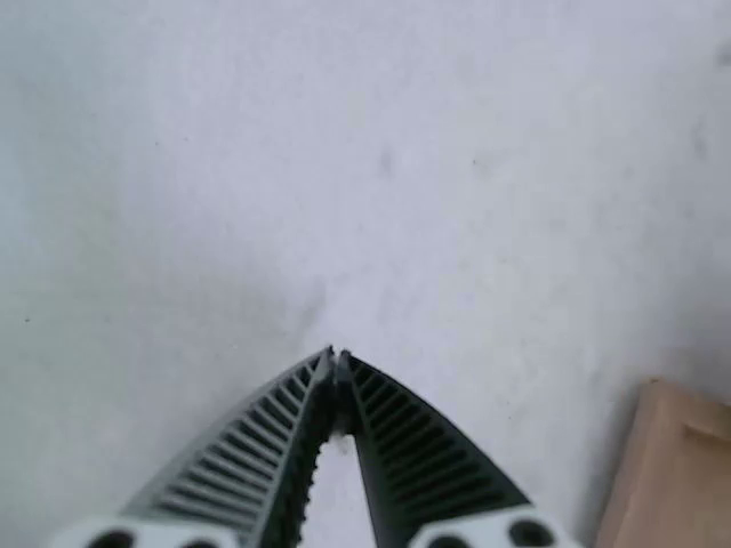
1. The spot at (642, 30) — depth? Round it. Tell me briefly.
About 15 cm.
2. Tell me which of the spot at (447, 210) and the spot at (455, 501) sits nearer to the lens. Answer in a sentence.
The spot at (455, 501) is closer.
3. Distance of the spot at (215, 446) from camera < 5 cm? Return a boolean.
false
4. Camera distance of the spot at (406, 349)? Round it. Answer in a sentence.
Its depth is about 15 cm.
